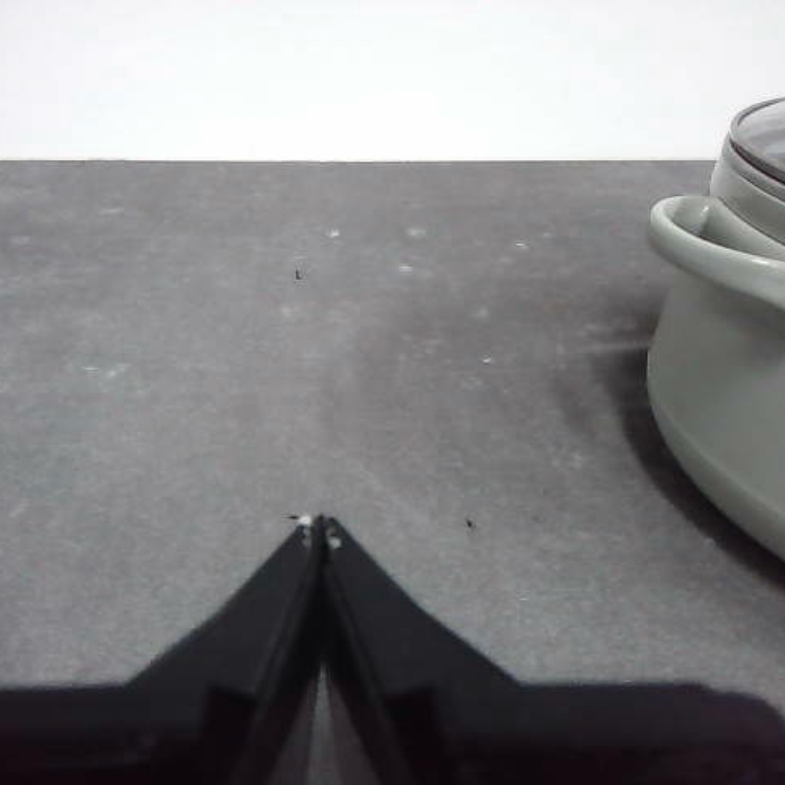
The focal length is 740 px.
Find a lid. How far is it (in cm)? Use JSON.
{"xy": [782, 138], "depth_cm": 29.5}
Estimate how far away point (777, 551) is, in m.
0.268
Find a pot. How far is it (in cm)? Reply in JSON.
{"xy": [741, 342], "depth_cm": 25.9}
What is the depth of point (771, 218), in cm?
24.8
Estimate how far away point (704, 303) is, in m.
0.282
